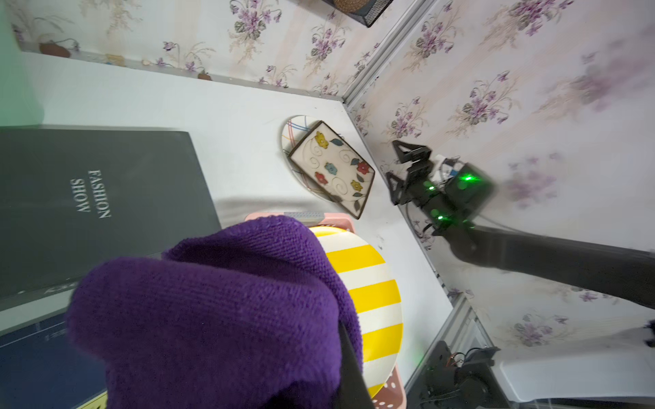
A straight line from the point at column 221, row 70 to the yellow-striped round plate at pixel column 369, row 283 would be 55.9 centimetres long.
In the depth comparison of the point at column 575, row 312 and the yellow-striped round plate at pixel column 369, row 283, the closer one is the yellow-striped round plate at pixel column 369, row 283.
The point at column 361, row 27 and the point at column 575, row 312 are 88.9 centimetres apart.
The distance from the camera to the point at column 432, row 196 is 46.6 centimetres.
